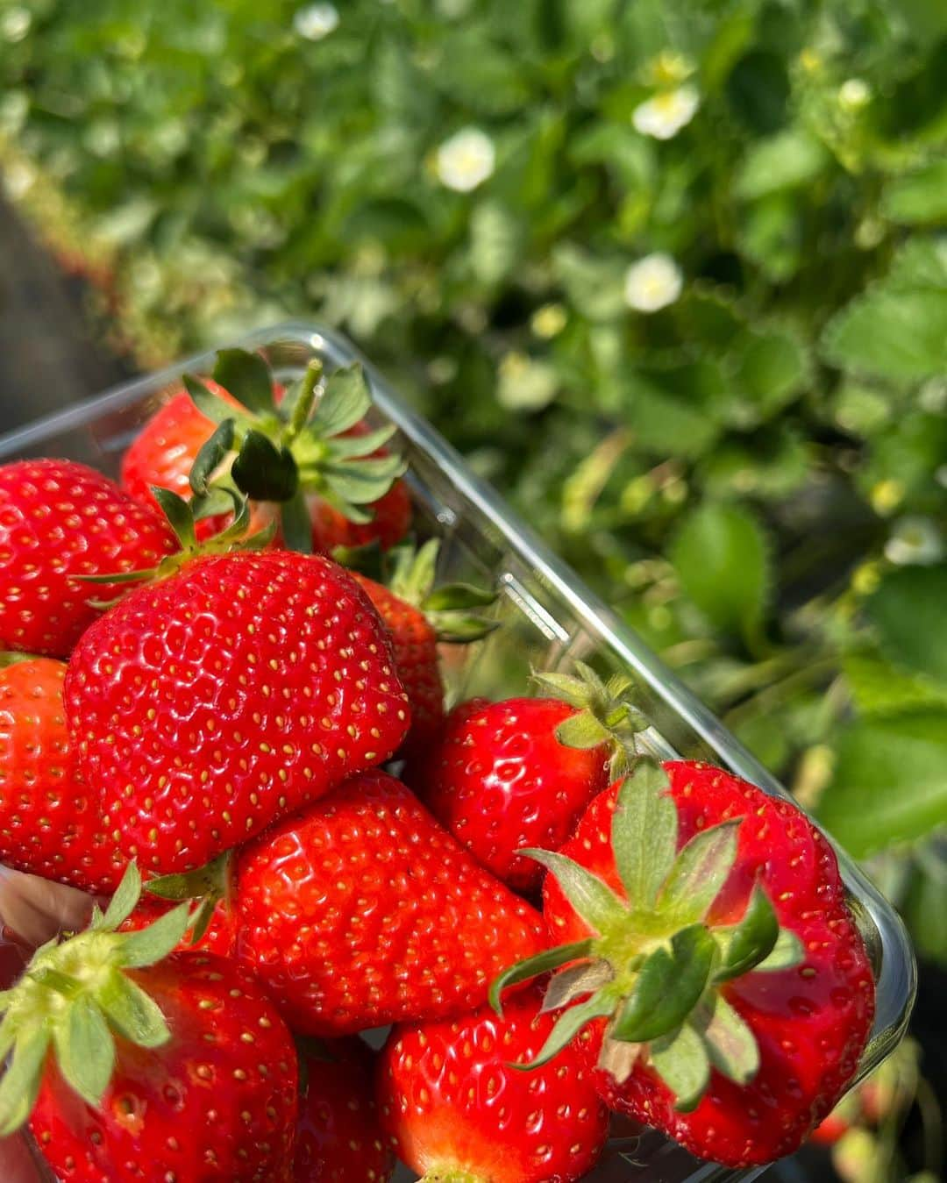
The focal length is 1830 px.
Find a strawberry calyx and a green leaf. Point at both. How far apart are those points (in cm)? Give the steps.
Strawberry calyx: pixel (658, 949), depth ≈ 19.8 cm
Green leaf: pixel (644, 833), depth ≈ 20.6 cm
Difference across the image ≈ 1.2 cm
Depth difference = 20.6 - 19.8 = 0.8 cm
Distance = √(difference across the image² + depth difference²) = √(1.2² + 0.8²) = 1.4 cm
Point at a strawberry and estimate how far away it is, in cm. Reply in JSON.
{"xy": [708, 959], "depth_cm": 19.8}
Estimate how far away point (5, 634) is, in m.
0.25
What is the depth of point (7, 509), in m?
0.25
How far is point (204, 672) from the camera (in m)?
0.23
